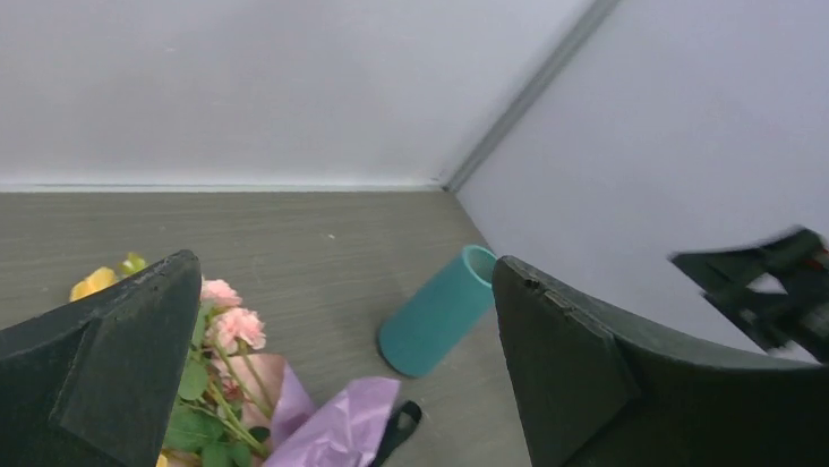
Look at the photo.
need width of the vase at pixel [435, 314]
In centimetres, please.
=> Something like 9 centimetres.
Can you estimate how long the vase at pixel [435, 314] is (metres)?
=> around 0.22 metres
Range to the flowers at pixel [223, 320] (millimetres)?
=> Depth: 593 millimetres.
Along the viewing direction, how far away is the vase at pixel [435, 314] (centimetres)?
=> Looks like 65 centimetres.
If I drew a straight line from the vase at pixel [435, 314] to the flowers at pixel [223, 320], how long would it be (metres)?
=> I get 0.27 metres.
